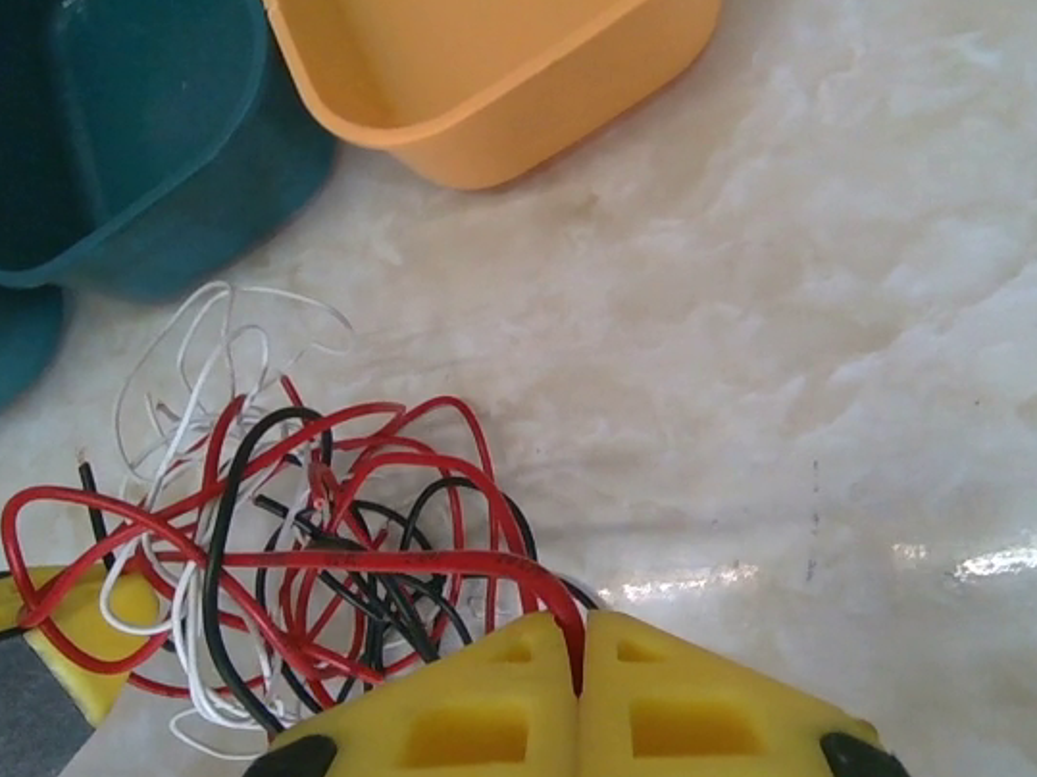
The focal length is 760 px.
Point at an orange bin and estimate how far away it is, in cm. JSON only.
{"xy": [512, 91], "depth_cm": 23.9}
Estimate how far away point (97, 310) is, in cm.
36.8
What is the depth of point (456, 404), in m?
0.286
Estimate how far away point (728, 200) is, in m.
0.274
